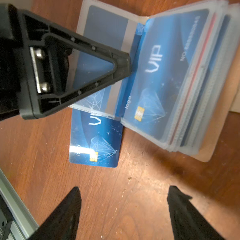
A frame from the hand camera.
Question: which way to nudge the arm for the VIP card at pixel (x=160, y=69), left or right
Use a full sentence.
Answer: Measured against the claw, the VIP card at pixel (x=160, y=69) lies right.

Question: Aligning with the card holder at pixel (x=230, y=87). Lateral correction? Vertical correction? Use a full sentence.
Answer: You point straight at the card holder at pixel (x=230, y=87) after moving 7.8 cm to the right and 6.2 cm up.

Question: Teleop check: in the wrist view, should I jog up or down to line up with the VIP card at pixel (x=160, y=69), and how far? Use a full sentence.
Answer: On the wrist cam picture, the VIP card at pixel (x=160, y=69) is away from where the fingers aim, vertically, by 7.3 cm up.

Question: Along the approach vector, what's the offset from the TCP to the card holder at pixel (x=230, y=87)? Use a full sentence.
Answer: In the gripper's forward direction, the gap from the tips to the card holder at pixel (x=230, y=87) measures 3.8 cm.

Question: do i go right to grab the loose card at pixel (x=96, y=145)?
Answer: no

Question: Would moving the gripper 2 cm in its pointing direction leave it still before the VIP card at pixel (x=160, y=69)?
Answer: yes

Question: Along the direction of approach, how far does the loose card at pixel (x=96, y=145) lie ahead of the tips? Use a full sentence.
Answer: To be level with the loose card at pixel (x=96, y=145), the gripper must still advance 5.7 cm.

